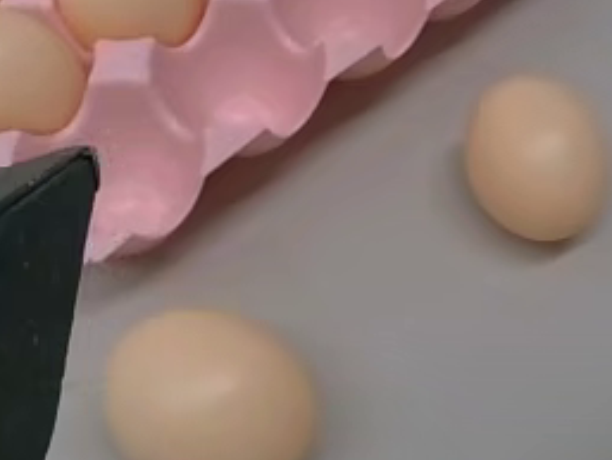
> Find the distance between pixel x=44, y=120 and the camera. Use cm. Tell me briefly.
Estimated at 24.9 centimetres.
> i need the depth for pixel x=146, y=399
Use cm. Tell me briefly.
Approximately 19.9 centimetres.
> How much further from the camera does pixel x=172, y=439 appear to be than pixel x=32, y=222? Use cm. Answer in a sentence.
It's 11.6 centimetres deeper.
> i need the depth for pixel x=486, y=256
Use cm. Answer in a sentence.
That's 25.7 centimetres.
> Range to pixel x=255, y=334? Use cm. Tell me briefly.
About 20.7 centimetres.
